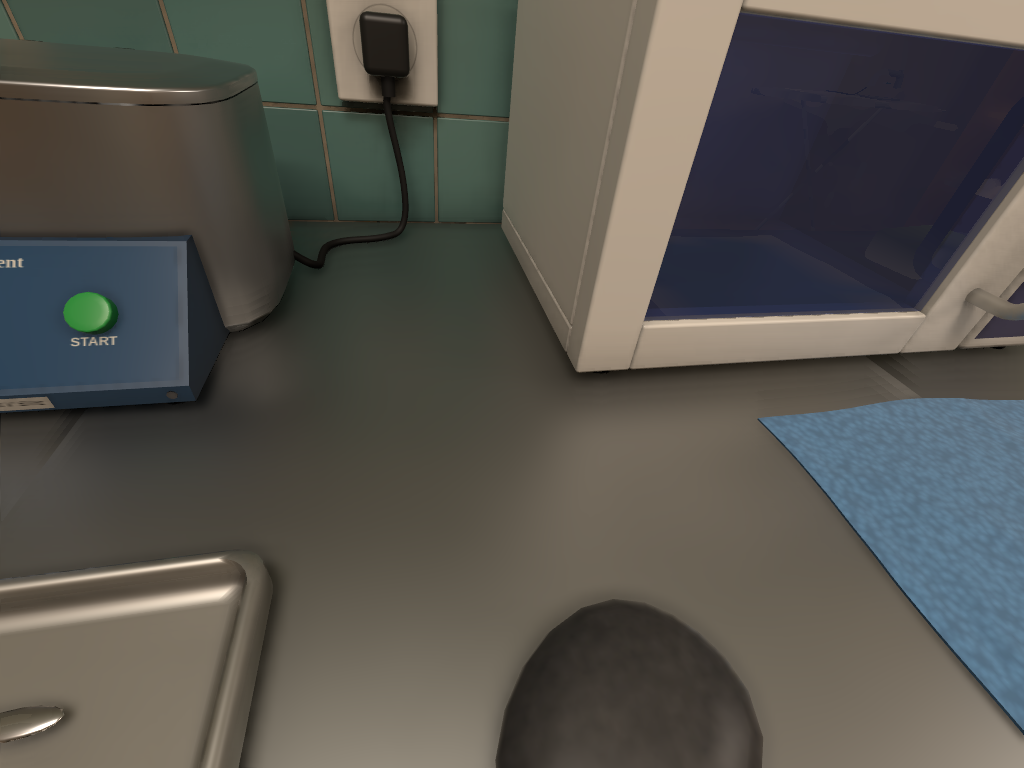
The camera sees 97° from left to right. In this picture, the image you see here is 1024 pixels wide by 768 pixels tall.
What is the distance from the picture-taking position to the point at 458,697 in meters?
0.149

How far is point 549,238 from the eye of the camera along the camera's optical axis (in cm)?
30.6

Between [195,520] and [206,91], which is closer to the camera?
[195,520]

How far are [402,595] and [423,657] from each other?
2.4 cm

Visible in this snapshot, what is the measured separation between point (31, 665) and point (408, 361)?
0.649 feet

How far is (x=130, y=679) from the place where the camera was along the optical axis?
140mm

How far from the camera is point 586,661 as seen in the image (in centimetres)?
13.6

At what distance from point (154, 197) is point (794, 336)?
0.369 metres

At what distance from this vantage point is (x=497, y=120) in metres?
0.432

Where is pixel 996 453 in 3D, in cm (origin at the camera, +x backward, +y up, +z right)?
(-26.8, -4.1, 28.6)

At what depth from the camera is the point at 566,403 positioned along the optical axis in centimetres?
27.1

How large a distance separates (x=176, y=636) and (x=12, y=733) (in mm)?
38

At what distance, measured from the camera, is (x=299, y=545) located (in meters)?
0.186

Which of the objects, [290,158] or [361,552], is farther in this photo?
[290,158]

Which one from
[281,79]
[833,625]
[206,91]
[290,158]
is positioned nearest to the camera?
[833,625]

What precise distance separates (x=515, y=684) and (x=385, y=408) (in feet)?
0.509

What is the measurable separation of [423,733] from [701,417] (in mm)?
211

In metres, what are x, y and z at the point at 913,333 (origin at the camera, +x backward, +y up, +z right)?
(-0.316, 0.035, 0.279)

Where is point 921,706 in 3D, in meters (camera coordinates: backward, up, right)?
(-0.160, -0.113, 0.144)

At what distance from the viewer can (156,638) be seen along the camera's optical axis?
0.150 meters

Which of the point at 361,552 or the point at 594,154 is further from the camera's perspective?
the point at 594,154

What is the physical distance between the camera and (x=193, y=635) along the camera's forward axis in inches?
5.96

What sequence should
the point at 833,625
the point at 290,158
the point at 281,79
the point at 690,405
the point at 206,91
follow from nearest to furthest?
the point at 833,625, the point at 206,91, the point at 690,405, the point at 281,79, the point at 290,158
